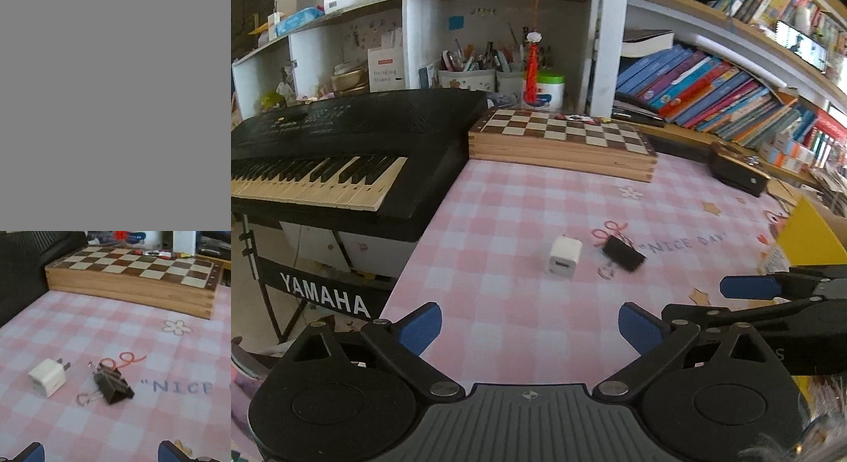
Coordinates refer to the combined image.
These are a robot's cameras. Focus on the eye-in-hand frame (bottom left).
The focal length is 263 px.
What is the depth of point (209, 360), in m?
0.286
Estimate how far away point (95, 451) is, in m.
0.218
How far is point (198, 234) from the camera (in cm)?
42.4
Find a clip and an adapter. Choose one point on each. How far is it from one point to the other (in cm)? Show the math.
Clip: at (114, 382), depth ≈ 25.3 cm
Adapter: at (47, 377), depth ≈ 25.2 cm
Difference across the image ≈ 6.5 cm
Depth difference = 25.3 − 25.2 = 0.1 cm
Total distance = √(difference across the image² + depth difference²) = √(6.5² + 0.1²) = 6.5 cm
